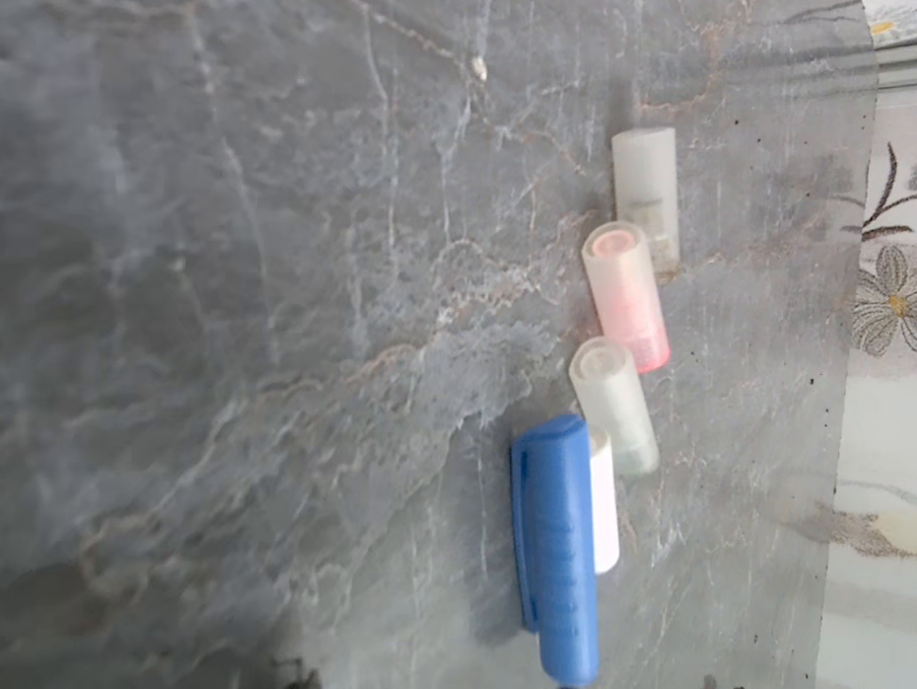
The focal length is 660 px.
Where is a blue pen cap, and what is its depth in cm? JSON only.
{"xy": [549, 456], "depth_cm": 13.1}
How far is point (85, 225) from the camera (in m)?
0.070
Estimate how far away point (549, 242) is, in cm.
14.9
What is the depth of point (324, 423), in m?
0.100
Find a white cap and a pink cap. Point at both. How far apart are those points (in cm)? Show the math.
White cap: pixel (608, 390), depth ~ 15.6 cm
Pink cap: pixel (615, 255), depth ~ 15.5 cm
Difference across the image ~ 3.0 cm
Depth difference = 15.6 - 15.5 = 0.1 cm
Total distance = sqrt(difference across the image**2 + depth difference**2) = sqrt(3.0**2 + 0.1**2) = 3.0 cm
